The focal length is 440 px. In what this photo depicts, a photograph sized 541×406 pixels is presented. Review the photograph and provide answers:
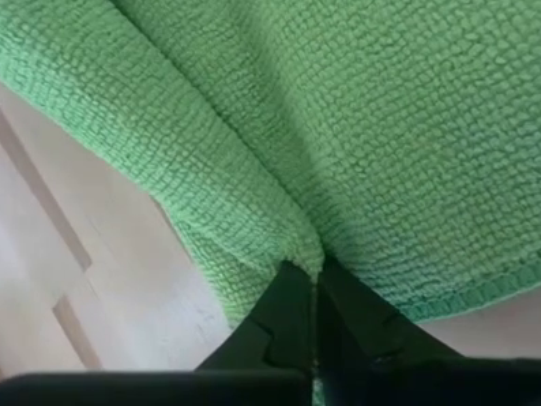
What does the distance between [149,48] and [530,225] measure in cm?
10.0

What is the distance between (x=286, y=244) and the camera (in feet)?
0.363

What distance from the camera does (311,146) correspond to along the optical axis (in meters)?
0.109

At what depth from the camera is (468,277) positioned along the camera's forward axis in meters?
0.098

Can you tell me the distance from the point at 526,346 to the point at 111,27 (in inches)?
4.93

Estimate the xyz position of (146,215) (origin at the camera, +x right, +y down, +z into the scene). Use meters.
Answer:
(-0.042, 0.004, 0.147)

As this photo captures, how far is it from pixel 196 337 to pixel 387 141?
0.091m

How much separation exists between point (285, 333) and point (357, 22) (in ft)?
0.221

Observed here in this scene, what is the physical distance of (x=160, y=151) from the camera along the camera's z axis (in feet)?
0.368

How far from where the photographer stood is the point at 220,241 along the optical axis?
0.119m

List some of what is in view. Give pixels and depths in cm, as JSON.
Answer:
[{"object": "green towel", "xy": [292, 243], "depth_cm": 11.0}]

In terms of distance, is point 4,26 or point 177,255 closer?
point 4,26

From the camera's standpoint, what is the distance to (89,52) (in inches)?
4.35

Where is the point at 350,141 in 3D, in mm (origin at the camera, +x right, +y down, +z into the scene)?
(18, -14, 102)

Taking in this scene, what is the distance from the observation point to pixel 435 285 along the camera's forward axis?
0.102 meters

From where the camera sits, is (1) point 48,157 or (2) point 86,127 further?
(1) point 48,157

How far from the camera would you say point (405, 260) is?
0.337ft

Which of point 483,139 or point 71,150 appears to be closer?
point 483,139
